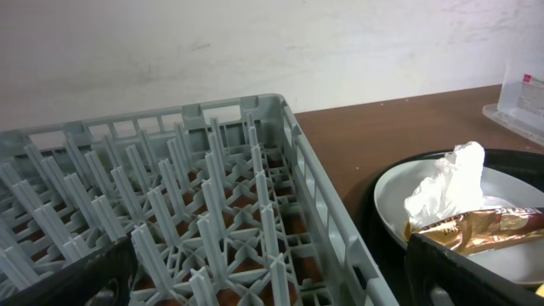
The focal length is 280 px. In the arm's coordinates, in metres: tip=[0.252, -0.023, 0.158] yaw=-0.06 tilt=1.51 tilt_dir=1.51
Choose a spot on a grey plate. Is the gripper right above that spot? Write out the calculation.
Grey plate: at (514, 262)
Going straight down, the gripper lands: below the image
Gap right in the image ≈ 0.218 m
Gap up in the image ≈ 0.109 m
Image right, in the arm's axes = (cos(yaw), sin(yaw)) = (cos(-0.06), sin(-0.06)) = (0.998, -0.060)
Image up, in the arm's axes = (-sin(yaw), cos(yaw)) = (0.060, 0.998)
Move = gap right × image right + gap up × image up = 0.218 × (0.998, -0.060) + 0.109 × (0.060, 0.998) = (0.224, 0.096) m
Goal = tip + move = (0.252, -0.023) + (0.224, 0.096) = (0.476, 0.073) m
Distance to move = √(0.224² + 0.096²) = 0.244 m
Lined up (within 0.02 m)? 0.244 ≥ 0.02, so no
